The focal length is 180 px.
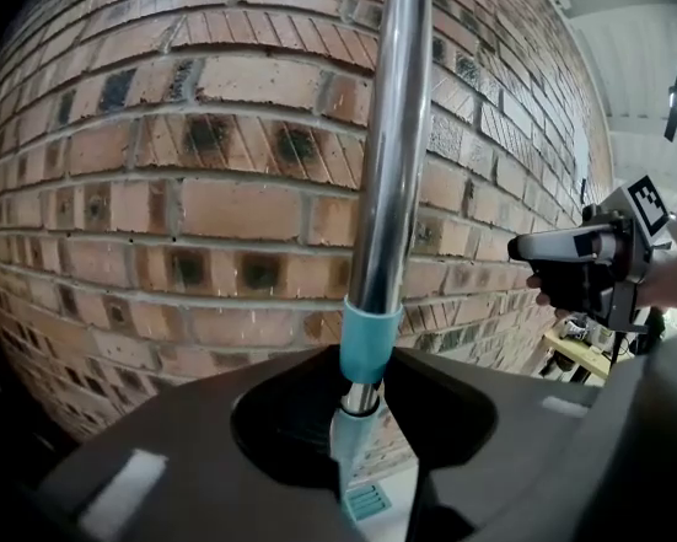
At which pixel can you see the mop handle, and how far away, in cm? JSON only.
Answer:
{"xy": [387, 197], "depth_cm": 6.3}

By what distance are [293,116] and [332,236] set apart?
117mm

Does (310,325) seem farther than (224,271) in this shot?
Yes

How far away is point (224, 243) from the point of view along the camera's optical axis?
0.158 m

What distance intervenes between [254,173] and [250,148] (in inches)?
0.91

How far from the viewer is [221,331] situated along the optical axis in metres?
0.186

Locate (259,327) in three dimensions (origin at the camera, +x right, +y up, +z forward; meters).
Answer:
(-0.087, -0.062, 0.196)

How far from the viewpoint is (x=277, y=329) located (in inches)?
7.95

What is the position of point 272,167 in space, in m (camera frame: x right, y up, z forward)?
(-0.059, 0.088, 0.145)

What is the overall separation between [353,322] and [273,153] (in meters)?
0.152

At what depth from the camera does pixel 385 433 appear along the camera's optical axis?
0.383 metres

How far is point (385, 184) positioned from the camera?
0.062m

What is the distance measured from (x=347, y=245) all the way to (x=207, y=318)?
0.554 ft

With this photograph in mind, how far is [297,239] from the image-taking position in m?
0.173

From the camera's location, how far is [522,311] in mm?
377

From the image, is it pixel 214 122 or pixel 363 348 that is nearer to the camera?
pixel 363 348

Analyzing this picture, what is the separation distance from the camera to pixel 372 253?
6.9 cm

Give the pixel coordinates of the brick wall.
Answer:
[148,210]

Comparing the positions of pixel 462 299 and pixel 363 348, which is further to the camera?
pixel 462 299
